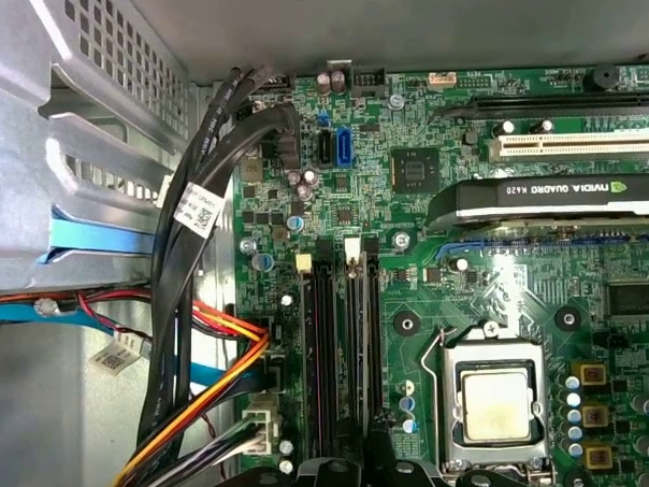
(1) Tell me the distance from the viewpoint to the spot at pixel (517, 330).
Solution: Approximately 20 centimeters.
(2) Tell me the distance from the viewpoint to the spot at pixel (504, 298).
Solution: Approximately 20 centimeters.
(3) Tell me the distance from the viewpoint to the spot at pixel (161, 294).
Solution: Approximately 13 centimeters.
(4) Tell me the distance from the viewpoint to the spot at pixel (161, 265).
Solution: Approximately 14 centimeters.
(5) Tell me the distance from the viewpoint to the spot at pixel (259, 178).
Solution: Approximately 20 centimeters.
